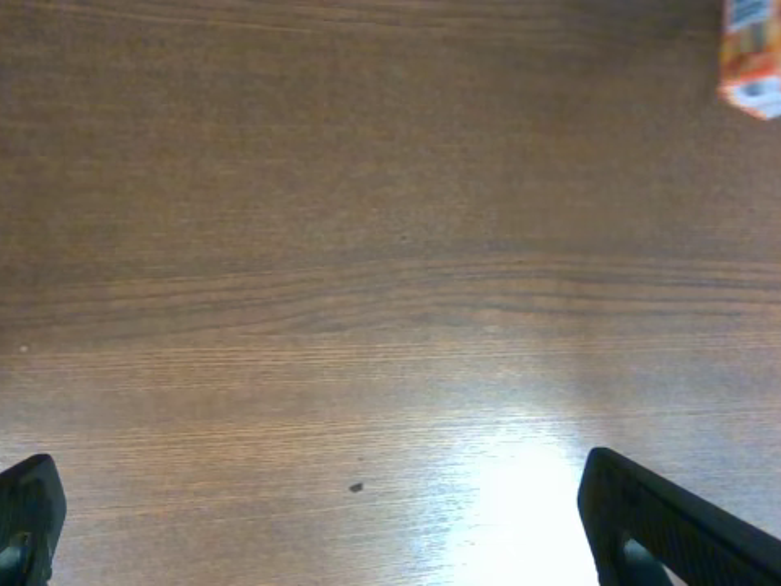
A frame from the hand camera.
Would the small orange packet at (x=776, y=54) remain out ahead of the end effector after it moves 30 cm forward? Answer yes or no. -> no
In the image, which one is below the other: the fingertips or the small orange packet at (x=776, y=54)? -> the fingertips
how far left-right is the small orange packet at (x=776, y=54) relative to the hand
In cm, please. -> right by 22.2
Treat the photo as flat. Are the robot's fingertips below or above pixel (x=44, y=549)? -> above
